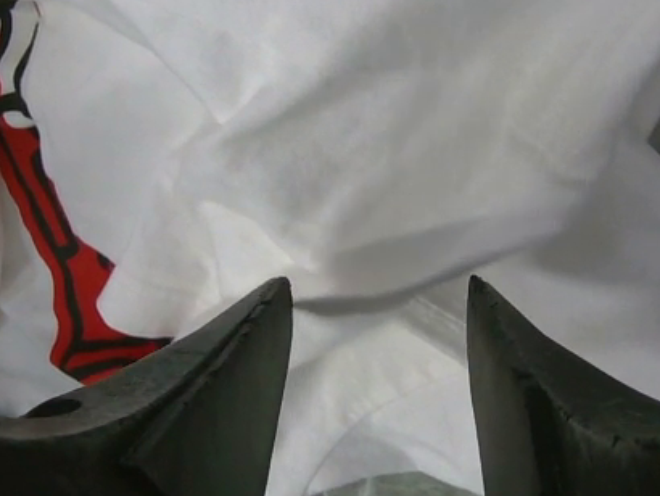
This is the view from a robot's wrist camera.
Prompt: How far from the camera would you say the surface at (538, 31) is?
Response: 4.3 inches

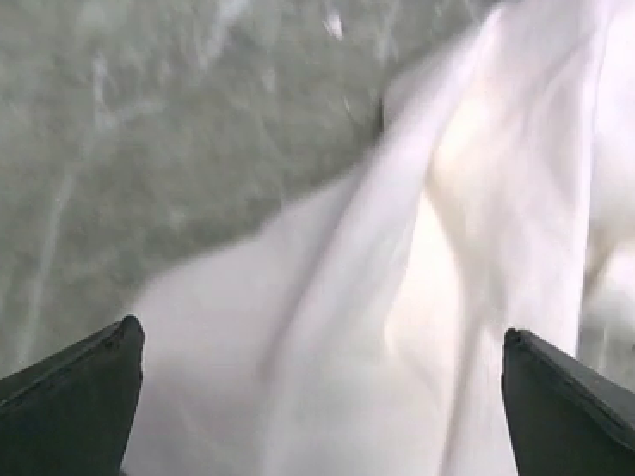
Prompt: How far from the camera would you say the surface at (28, 52) is?
Response: 9.8 inches

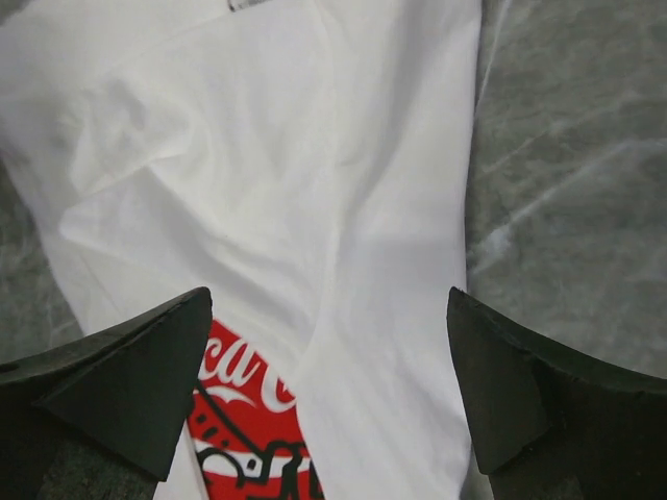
Prompt: How far from the camera would you say the surface at (307, 303) is?
Response: 10.5 inches

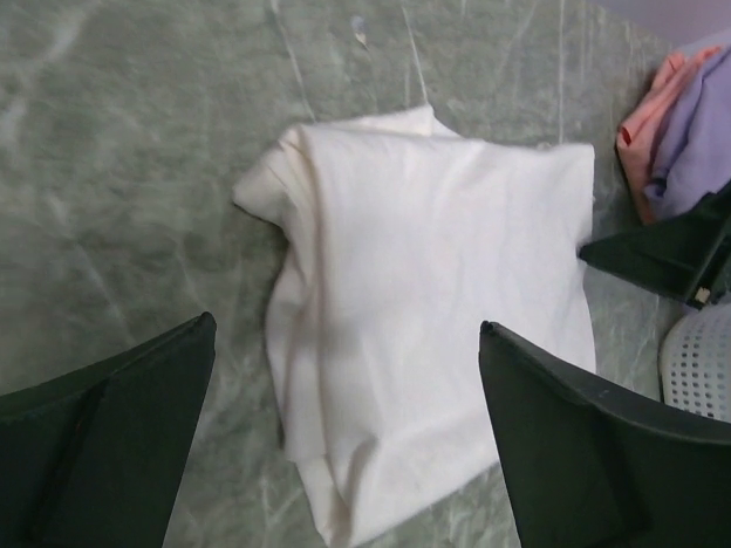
Prompt: How far from the camera would you say the surface at (545, 319) is?
Response: 13.6 inches

